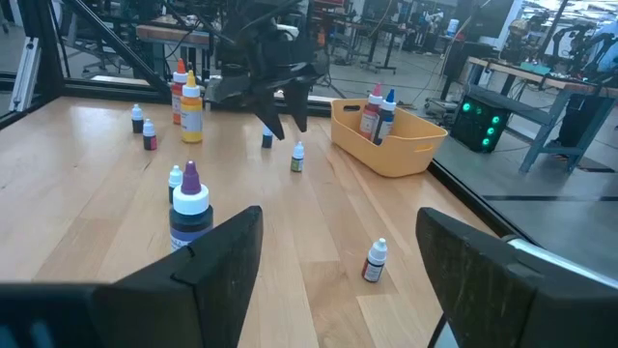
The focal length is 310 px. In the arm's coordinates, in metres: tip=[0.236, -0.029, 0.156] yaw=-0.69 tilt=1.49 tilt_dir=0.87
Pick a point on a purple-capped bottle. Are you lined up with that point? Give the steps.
Purple-capped bottle: at (191, 209)
Spot straight below the gripper: below the picture
Error right in the picture ≈ -0.089 m
Error up in the picture ≈ 0.113 m
Picture right, in the arm's axes = (cos(yaw), sin(yaw)) = (cos(-0.69), sin(-0.69)) = (0.771, -0.637)
Picture up, in the arm's axes = (-sin(yaw), cos(yaw)) = (0.637, 0.771)
Move = error right * picture right + error up * picture up = -0.089 * (0.771, -0.637) + 0.113 * (0.637, 0.771) = (0.003, 0.144) m
New position = tip + move = (0.236, -0.029) + (0.003, 0.144) = (0.239, 0.115) m
Length of the move = sqrt(0.003^2 + 0.144^2) = 0.144 m
Lined up (within 0.02 m)? 0.144 >= 0.02, so no
